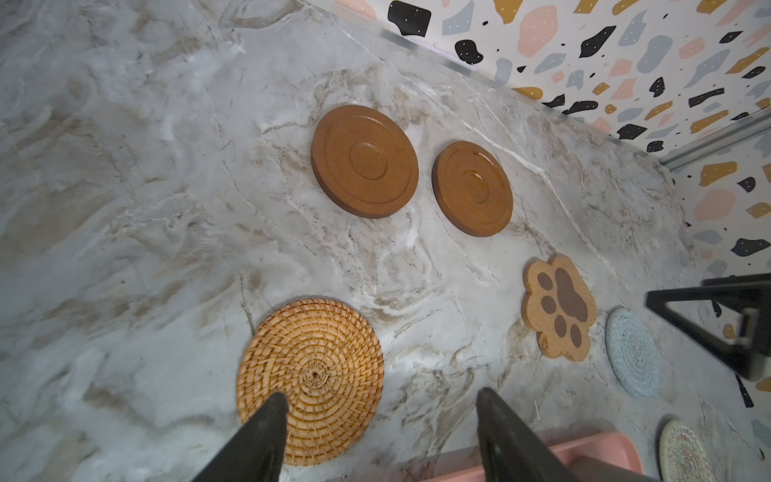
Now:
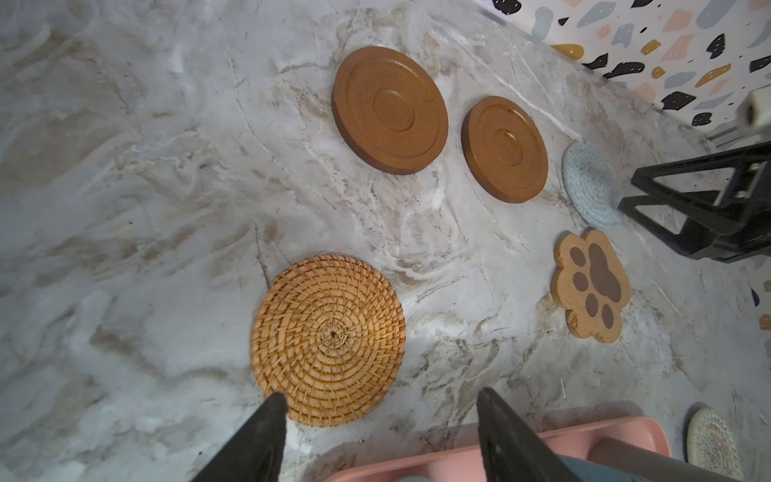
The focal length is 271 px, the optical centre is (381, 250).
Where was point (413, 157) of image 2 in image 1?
[387, 202]
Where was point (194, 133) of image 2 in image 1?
[183, 194]
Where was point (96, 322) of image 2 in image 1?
[89, 379]
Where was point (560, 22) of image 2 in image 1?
[519, 69]
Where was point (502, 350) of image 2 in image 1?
[477, 377]
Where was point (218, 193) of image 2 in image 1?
[205, 248]
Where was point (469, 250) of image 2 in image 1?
[443, 284]
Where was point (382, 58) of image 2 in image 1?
[355, 115]
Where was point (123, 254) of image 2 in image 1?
[116, 312]
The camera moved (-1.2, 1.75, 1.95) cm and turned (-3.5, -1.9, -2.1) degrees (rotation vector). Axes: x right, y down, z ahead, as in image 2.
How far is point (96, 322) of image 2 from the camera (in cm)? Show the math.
Match in image 1: (89, 379)
Lens distortion: small, but non-square pixels can throw off triangulation
Depth by eye ~ 14.6 cm
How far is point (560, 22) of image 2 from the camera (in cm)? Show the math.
Match in image 1: (519, 69)
Lens distortion: small, but non-square pixels can throw off triangulation
Depth by eye ~ 37.5 cm
